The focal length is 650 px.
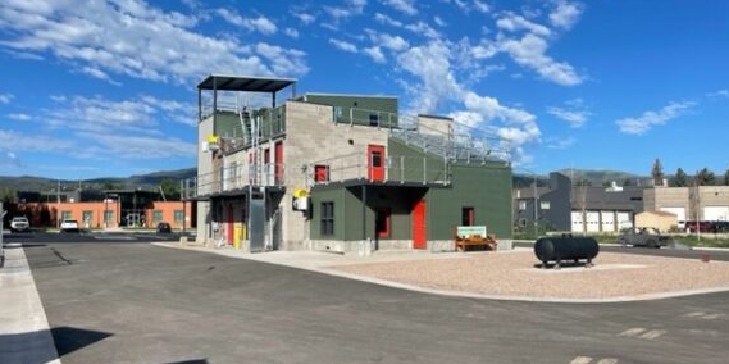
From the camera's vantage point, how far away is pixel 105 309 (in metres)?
12.7

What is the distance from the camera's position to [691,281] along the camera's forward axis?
18.0m

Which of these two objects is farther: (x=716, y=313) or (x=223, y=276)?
(x=223, y=276)

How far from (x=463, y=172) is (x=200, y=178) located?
64.1 feet

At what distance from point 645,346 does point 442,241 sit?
22.9 metres

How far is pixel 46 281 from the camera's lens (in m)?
18.1

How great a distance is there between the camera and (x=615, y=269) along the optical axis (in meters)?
21.1

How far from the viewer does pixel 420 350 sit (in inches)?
341

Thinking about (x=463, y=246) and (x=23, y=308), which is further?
(x=463, y=246)

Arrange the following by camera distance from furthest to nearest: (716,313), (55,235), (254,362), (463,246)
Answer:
(55,235), (463,246), (716,313), (254,362)

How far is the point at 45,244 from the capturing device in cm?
4057

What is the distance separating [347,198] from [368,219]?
1.57m

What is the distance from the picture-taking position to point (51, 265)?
923 inches

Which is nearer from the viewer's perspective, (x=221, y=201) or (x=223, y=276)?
(x=223, y=276)

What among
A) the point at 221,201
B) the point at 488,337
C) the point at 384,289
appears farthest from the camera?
the point at 221,201

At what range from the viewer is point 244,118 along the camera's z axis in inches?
1607

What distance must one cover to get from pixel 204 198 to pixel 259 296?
2768 cm

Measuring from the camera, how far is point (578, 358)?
26.8 feet

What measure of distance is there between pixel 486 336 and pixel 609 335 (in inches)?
75.3

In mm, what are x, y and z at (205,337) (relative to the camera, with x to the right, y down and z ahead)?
(-2341, 2294, 9606)

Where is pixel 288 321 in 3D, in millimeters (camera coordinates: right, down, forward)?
(-1296, 2384, 11165)

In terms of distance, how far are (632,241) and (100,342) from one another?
39.2 m

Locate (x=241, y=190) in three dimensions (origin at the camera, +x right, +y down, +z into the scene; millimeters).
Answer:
(-6309, 427, 33475)
